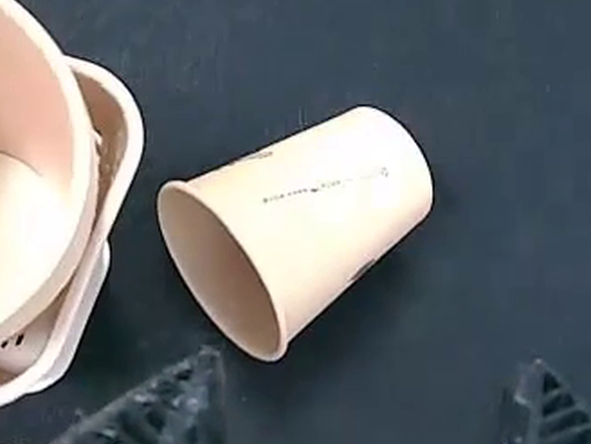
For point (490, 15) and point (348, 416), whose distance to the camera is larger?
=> Point (490, 15)
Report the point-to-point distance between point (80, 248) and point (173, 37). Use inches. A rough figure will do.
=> 8 inches
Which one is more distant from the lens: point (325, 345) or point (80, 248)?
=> Point (325, 345)
